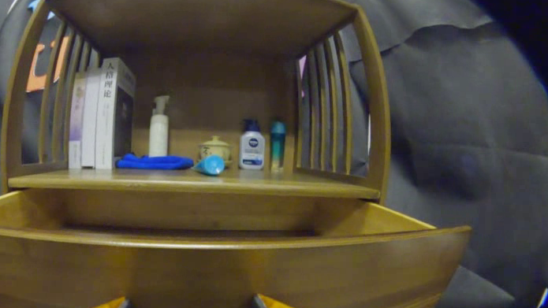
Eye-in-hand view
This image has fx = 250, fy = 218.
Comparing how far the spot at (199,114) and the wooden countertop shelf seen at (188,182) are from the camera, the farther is the spot at (199,114).
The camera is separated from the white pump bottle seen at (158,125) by fifty-four centimetres.
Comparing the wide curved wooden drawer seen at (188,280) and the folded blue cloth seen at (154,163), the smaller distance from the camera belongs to the wide curved wooden drawer.
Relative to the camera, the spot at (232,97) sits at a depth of sixty-four centimetres.
